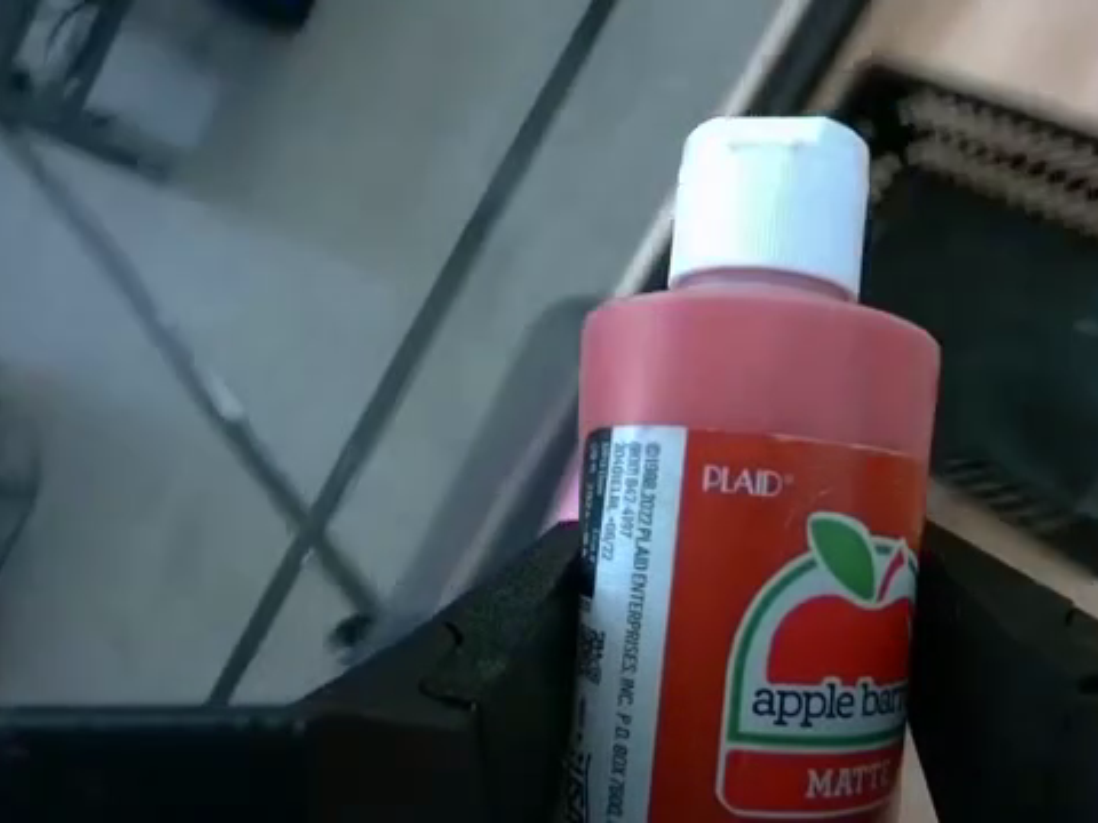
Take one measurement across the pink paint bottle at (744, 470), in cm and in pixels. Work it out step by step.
Real size ≈ 3.9 cm
Edge pixels: (584, 463), (925, 478)
Size in the image = √((925 - 584)² + (478 - 463)²) = 341 px
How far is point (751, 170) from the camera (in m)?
0.091
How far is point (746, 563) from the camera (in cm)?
7.4
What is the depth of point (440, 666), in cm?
6.4
